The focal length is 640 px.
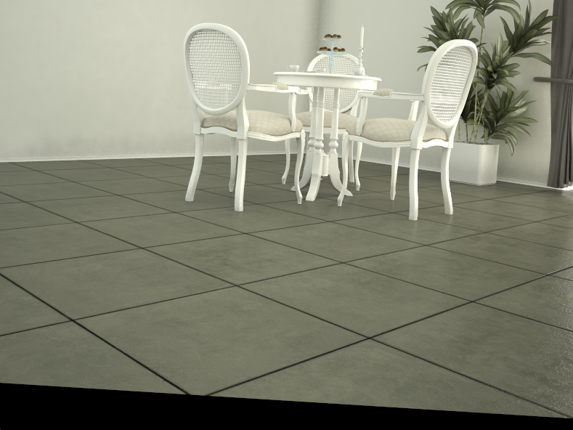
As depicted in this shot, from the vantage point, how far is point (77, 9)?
5.33 m

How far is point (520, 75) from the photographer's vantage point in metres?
5.81

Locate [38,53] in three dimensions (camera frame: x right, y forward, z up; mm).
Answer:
(-2071, 5172, 1338)

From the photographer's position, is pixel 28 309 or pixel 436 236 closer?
pixel 28 309

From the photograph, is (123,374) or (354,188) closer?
(123,374)

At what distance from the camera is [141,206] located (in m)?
3.64

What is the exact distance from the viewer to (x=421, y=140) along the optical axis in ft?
12.3

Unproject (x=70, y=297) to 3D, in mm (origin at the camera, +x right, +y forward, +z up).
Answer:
(-686, 2059, -259)

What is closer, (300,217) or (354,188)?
(300,217)

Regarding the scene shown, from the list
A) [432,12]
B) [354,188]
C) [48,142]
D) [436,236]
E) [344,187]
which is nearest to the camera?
[436,236]

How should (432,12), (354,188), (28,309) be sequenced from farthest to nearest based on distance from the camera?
(432,12) → (354,188) → (28,309)

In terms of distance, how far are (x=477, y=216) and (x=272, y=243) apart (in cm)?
167

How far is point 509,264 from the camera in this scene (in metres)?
2.89

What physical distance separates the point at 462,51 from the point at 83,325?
2.76m

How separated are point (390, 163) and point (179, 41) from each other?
2.58 m

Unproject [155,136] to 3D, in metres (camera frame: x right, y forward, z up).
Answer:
(-1.27, 6.15, 0.75)

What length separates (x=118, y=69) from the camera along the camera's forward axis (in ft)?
18.8

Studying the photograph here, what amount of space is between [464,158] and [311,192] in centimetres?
199

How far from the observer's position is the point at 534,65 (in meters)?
5.71

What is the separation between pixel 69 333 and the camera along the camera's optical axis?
5.84ft

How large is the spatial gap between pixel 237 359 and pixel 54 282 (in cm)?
84

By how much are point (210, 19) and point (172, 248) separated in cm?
416

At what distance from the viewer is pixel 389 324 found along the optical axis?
2.03m
